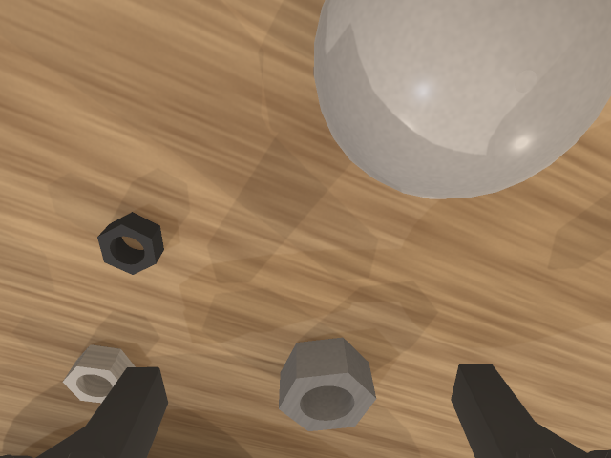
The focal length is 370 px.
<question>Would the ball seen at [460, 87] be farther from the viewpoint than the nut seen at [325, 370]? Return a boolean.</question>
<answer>false</answer>
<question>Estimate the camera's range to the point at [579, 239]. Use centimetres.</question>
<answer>10.0 centimetres</answer>
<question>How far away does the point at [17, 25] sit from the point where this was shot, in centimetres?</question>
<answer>7.2 centimetres</answer>
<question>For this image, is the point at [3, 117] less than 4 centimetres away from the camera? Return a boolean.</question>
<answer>false</answer>
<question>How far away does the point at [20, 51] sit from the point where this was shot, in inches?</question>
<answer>2.9 inches</answer>
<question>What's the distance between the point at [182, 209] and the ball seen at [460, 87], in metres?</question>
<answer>0.072 metres</answer>
